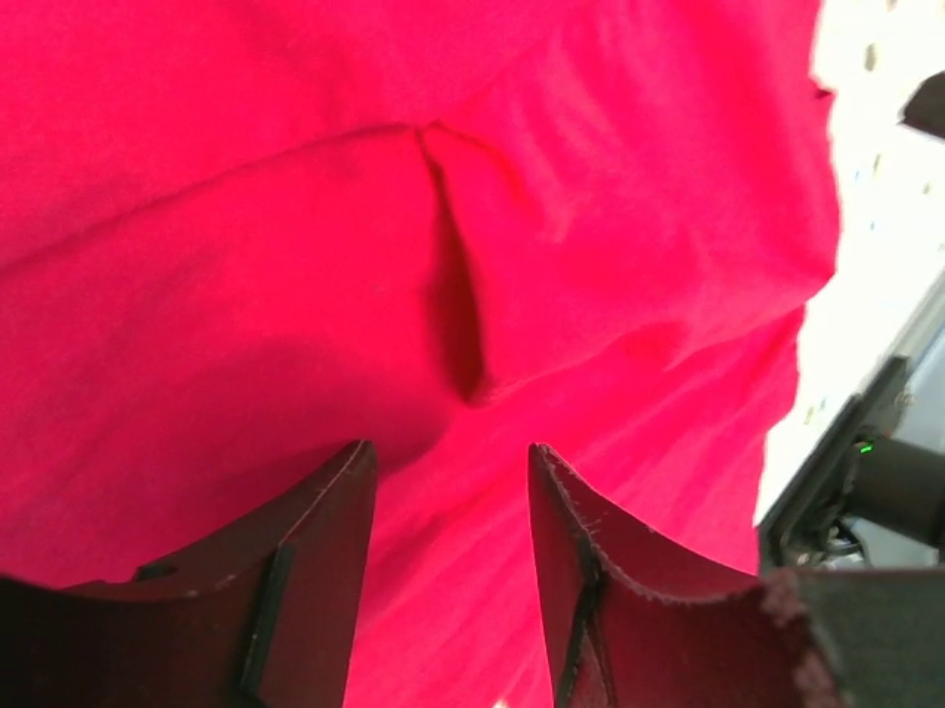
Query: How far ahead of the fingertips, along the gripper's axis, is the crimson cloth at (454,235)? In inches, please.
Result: It's 1.6 in.
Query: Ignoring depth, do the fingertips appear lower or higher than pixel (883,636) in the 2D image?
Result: In the 2D image, the fingertips appear higher than pixel (883,636).
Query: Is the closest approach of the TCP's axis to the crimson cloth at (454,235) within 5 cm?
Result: Yes
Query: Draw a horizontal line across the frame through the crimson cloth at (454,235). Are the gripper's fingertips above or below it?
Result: In the frame, the gripper's fingertips are below the crimson cloth at (454,235).
